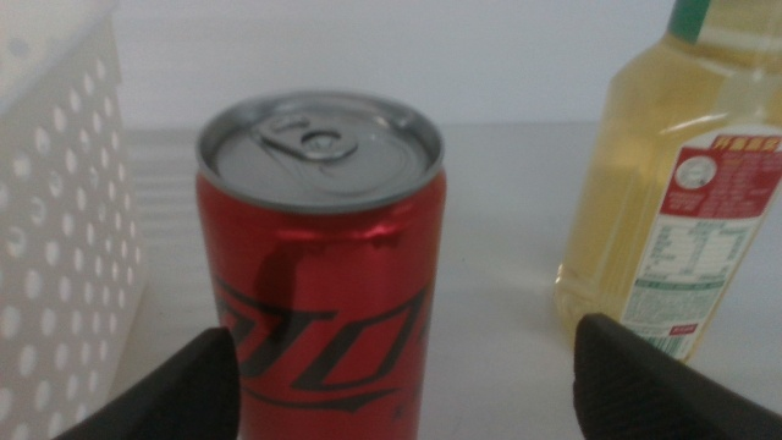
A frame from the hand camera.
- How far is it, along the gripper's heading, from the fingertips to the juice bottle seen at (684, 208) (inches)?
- 3.4 in along the approach axis.
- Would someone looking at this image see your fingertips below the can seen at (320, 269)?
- Yes.
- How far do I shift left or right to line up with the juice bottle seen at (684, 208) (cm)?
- 10.2 cm right, more or less.
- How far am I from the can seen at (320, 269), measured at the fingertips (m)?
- I estimate 0.027 m.
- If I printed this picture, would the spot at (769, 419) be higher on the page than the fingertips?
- No.
